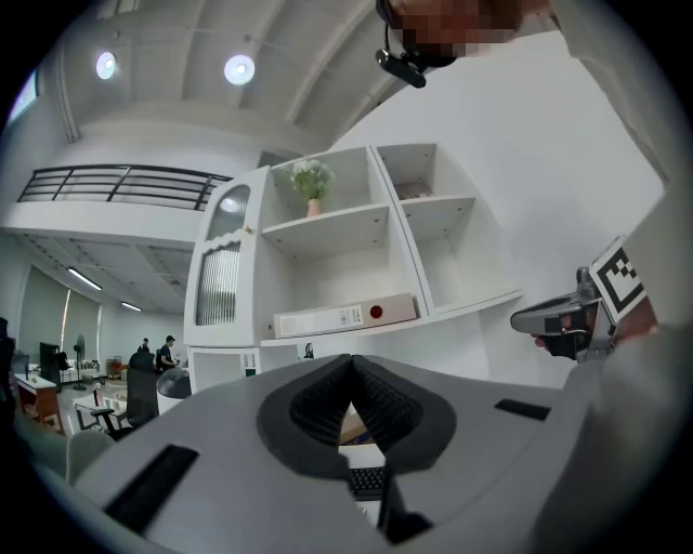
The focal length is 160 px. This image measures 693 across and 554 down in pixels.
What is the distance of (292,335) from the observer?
348 mm

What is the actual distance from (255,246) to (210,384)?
0.47 meters

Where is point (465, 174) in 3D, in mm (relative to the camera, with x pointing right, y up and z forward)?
(399, 342, 436)

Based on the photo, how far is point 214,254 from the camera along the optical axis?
44.8cm

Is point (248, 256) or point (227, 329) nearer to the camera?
point (227, 329)

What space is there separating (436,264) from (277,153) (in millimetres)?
3889

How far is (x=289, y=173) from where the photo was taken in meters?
0.57

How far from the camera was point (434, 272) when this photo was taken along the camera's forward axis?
59.6cm

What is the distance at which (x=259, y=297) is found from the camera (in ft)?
1.31

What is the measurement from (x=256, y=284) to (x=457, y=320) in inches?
30.81

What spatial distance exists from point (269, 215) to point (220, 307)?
0.33m

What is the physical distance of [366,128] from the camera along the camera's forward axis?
141.8cm

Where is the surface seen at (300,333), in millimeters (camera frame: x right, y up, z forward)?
(-107, -133, 347)

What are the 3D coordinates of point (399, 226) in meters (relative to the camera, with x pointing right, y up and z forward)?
(0.131, 0.124, 0.401)

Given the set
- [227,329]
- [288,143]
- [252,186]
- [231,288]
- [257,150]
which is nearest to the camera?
[227,329]

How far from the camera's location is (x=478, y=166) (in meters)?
0.58

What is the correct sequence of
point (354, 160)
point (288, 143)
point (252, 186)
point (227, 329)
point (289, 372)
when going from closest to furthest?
point (289, 372), point (227, 329), point (252, 186), point (354, 160), point (288, 143)

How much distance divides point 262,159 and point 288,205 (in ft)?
10.49

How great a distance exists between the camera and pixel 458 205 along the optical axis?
1.441 feet

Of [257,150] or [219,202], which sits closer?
[219,202]

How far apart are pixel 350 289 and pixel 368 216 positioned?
0.911ft

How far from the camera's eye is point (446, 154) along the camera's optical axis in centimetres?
47.8

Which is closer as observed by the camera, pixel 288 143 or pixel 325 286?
pixel 325 286
